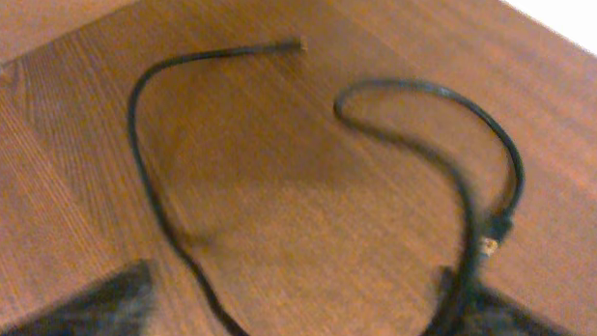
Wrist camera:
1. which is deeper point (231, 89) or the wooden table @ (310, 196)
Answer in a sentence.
Comparing how far point (231, 89) and the wooden table @ (310, 196) are from the camera, the farther is point (231, 89).
